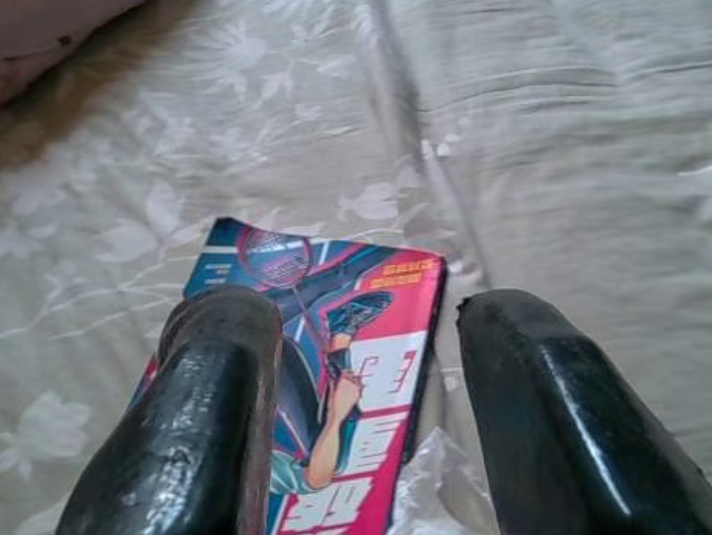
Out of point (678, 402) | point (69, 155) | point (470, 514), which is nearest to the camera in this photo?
point (470, 514)

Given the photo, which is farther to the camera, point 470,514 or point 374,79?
point 374,79

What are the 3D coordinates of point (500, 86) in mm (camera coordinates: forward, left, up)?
(389, -93, 117)

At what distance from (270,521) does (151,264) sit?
0.16 metres

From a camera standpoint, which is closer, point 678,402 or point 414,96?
point 678,402

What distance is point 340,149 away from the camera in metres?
0.37

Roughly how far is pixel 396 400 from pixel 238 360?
0.21 meters

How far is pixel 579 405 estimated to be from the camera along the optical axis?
0.06 meters

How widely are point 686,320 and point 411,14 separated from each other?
0.27 metres

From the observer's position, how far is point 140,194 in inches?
14.31

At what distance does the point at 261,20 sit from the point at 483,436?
0.41m

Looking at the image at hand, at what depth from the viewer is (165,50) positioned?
1.404 feet

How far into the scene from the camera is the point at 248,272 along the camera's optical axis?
319mm

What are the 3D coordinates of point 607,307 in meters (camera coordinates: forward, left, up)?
(0.305, -0.128, -0.020)

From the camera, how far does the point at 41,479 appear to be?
279mm

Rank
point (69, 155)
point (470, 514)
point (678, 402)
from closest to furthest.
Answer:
point (470, 514) < point (678, 402) < point (69, 155)

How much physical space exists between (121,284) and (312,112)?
15.6cm

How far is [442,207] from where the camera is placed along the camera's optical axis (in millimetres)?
341

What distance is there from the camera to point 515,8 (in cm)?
42.4

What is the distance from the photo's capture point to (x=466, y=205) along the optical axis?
0.34 meters

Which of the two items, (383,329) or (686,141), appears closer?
(383,329)

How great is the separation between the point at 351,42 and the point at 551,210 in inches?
7.12

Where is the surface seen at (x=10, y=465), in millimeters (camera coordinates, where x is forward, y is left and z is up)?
(284, 161, -92)
